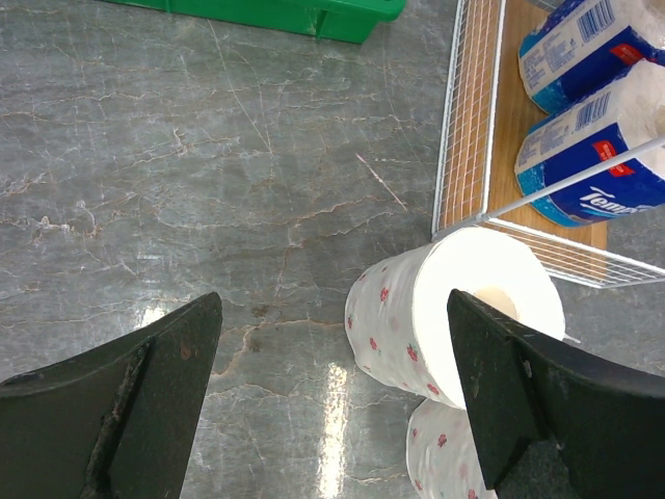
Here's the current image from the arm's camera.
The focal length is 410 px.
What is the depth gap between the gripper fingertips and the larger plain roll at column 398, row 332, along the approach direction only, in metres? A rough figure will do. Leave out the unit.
0.04
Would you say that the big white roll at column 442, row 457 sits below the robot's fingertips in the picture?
yes
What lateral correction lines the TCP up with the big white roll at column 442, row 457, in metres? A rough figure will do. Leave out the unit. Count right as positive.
+0.07
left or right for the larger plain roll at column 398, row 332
right
